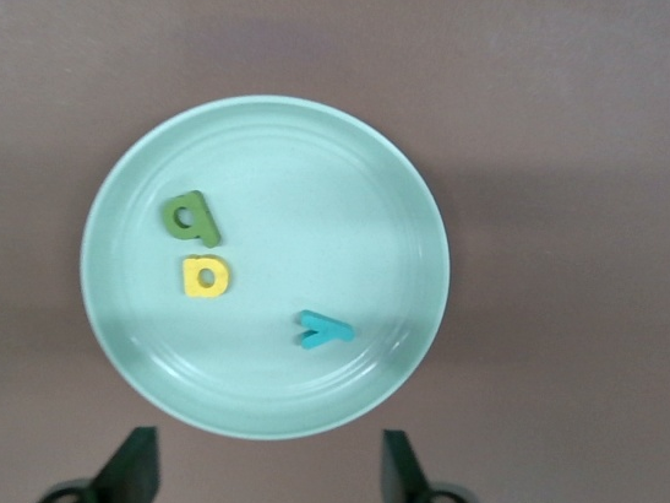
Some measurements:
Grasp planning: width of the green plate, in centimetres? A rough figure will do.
Approximately 20 centimeters
